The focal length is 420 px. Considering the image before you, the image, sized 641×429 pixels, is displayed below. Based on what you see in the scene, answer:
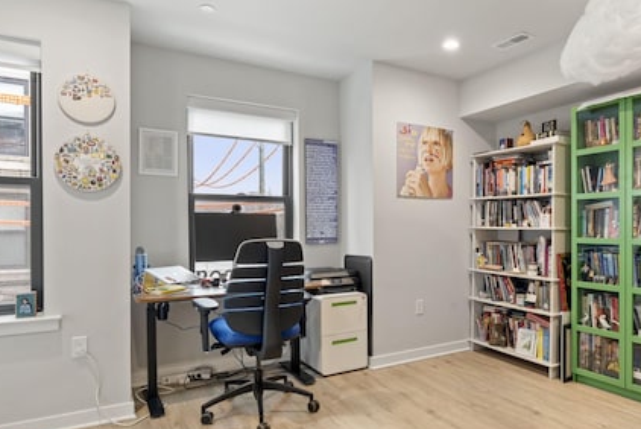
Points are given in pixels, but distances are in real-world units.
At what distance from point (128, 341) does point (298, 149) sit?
202 cm

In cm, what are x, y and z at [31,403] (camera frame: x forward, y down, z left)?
(257, 107, 160)

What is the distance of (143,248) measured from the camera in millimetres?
3311

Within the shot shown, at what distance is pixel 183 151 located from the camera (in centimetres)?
351

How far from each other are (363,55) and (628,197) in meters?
2.25

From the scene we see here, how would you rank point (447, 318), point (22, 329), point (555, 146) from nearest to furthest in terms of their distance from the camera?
point (22, 329) → point (555, 146) → point (447, 318)

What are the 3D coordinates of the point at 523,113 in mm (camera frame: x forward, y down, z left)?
(3722, -924, -1871)

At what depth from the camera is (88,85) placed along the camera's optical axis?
2.75m

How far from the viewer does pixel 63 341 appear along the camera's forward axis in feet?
8.69

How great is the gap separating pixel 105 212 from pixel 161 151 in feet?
2.71

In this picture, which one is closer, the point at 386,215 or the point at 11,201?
the point at 11,201

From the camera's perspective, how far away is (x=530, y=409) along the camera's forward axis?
2.51 meters

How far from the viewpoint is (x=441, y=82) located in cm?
389

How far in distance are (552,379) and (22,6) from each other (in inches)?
165

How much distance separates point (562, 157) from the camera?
10.4ft

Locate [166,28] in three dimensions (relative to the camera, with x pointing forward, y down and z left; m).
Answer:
(3.18, -1.27, 1.03)

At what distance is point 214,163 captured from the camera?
12.0ft

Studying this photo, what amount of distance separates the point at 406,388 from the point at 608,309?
1.60 meters

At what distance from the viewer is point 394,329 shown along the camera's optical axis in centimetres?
356

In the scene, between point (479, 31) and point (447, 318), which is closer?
point (479, 31)

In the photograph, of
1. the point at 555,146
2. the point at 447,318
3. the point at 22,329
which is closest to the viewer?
the point at 22,329

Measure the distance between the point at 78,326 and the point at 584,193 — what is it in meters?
3.50
